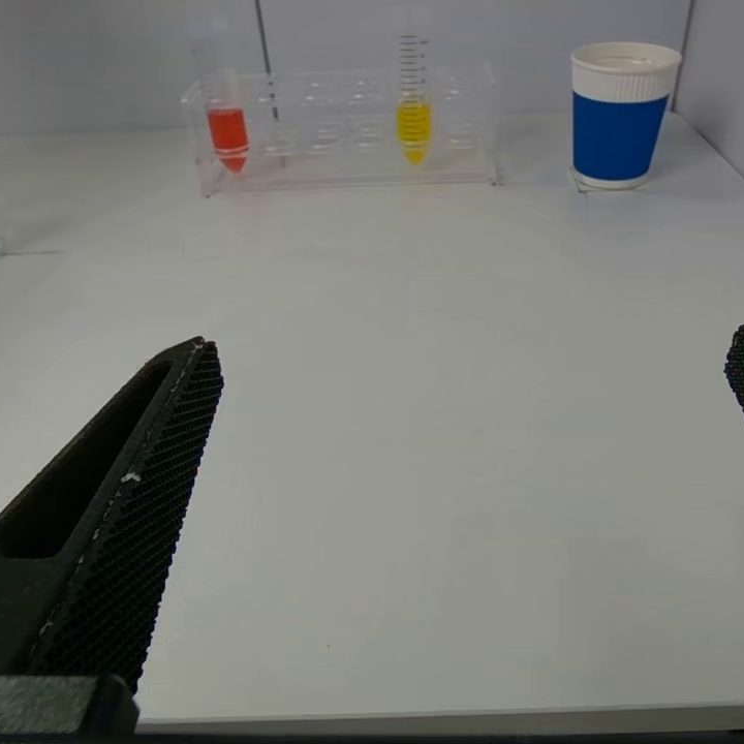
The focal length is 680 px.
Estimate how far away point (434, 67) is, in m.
0.64
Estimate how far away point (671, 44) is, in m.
0.64
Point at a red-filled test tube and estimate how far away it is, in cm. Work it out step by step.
Location: (226, 122)
Edge pixels: (223, 107), (236, 172)
Size in the image = √((236 − 223)² + (172 − 107)²) = 66 px
Physical size ≈ 4.8 cm
Depth = focal length × physical size / size in the image = 680 × 4.8 / 66 = 49.5 cm
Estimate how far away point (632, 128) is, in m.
0.48
